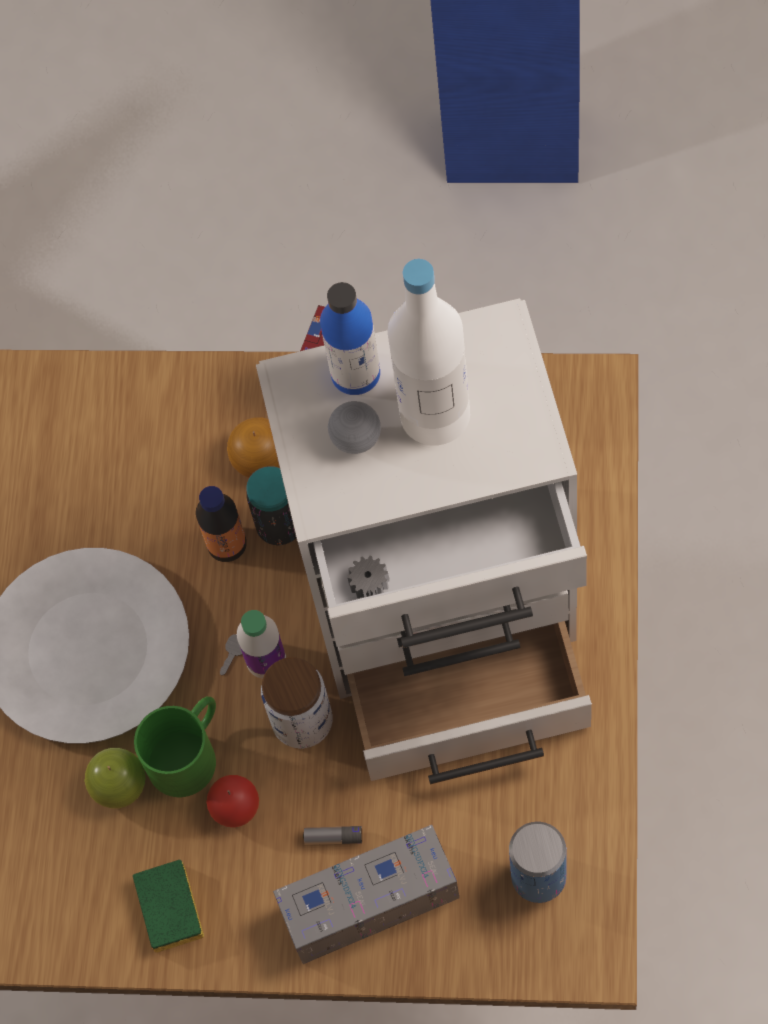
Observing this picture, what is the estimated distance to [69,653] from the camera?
2.933 m

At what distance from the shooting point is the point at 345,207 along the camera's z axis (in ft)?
13.418

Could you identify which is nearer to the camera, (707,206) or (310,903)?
(310,903)

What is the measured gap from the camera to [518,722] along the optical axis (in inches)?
108.57

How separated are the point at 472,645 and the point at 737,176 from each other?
1.482m

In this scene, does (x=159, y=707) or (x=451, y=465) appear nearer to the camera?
(x=451, y=465)

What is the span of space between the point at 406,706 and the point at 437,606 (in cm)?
43.0

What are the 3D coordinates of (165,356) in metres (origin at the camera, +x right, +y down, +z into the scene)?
(-0.294, -0.209, 3.107)

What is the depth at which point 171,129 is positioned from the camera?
4186 mm

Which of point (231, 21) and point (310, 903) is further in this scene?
point (231, 21)

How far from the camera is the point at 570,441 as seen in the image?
9.872 feet

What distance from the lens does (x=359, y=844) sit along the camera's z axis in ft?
9.201

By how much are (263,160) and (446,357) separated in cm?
191.2

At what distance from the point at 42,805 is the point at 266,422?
1.847 feet

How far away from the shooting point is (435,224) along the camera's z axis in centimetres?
406.1

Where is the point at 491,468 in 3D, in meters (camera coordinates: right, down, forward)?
(0.115, -0.046, 2.464)

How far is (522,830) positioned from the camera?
2.671m
